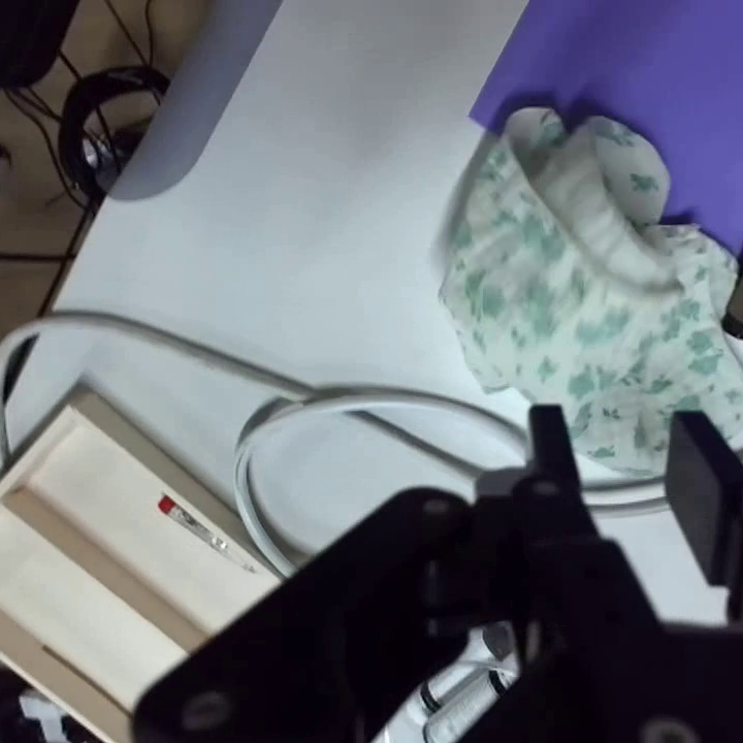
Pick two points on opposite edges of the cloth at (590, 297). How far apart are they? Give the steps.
Physical span ≈ 14.3 cm
Edges: (478, 378), (692, 225)
Apparent span = √((692 - 478)² + (378 - 225)²) = 263 px
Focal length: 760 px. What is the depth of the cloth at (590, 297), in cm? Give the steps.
Depth = focal length × physical span / apparent span = 760 × 14.3 / 263 = 41.3 cm
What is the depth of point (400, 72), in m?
0.38
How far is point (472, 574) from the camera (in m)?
0.12
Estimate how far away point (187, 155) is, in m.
0.41
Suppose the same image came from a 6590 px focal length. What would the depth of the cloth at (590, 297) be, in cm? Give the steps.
Depth = focal length × physical span / apparent span = 6590 × 14.3 / 263 = 358.3 cm
